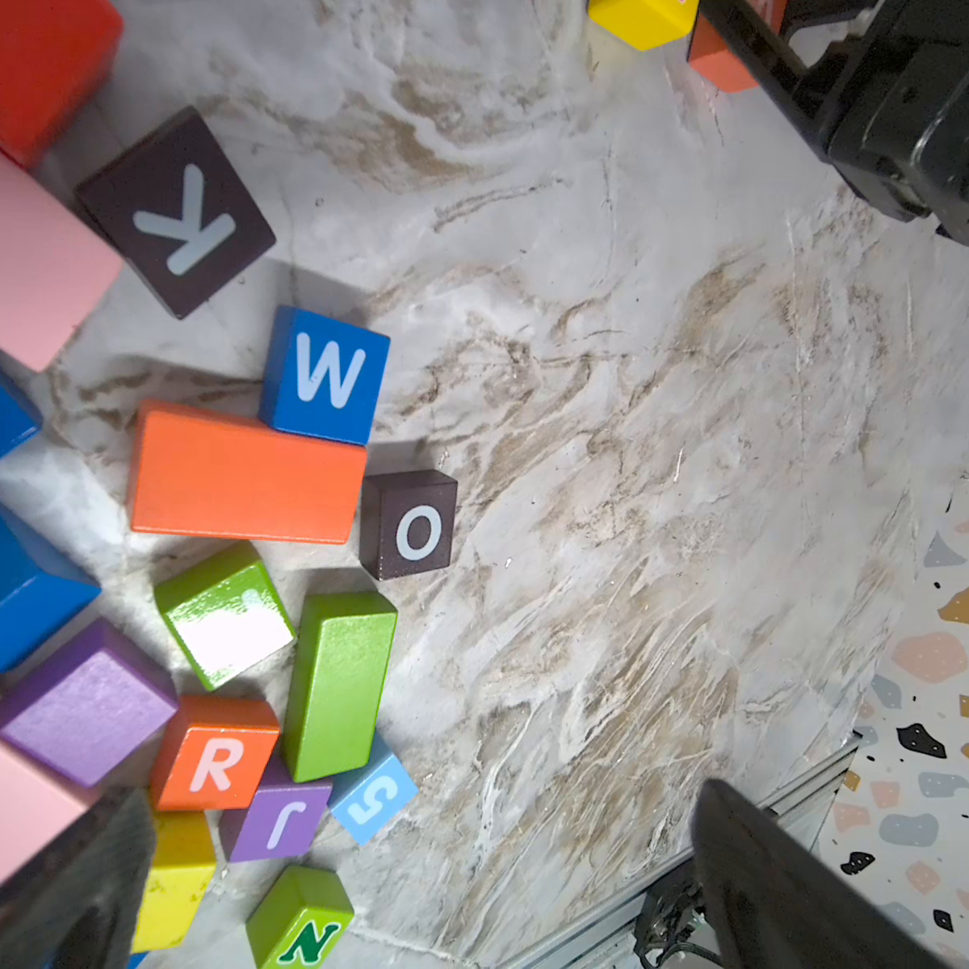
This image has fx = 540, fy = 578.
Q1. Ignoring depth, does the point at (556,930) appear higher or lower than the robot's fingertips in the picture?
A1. In the picture, the point at (556,930) appears lower than the robot's fingertips.

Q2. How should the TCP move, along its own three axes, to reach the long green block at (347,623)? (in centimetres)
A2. Move the gripper 2.4 cm to the left, 2.4 cm down and 7.9 cm forward.

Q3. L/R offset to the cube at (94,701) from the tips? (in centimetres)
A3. 8.5 cm to the left or so.

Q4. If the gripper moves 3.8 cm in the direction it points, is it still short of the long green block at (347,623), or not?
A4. Yes

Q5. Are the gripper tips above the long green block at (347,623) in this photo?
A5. No.

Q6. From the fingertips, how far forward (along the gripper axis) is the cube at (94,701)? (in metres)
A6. The cube at (94,701): 0.042 m.

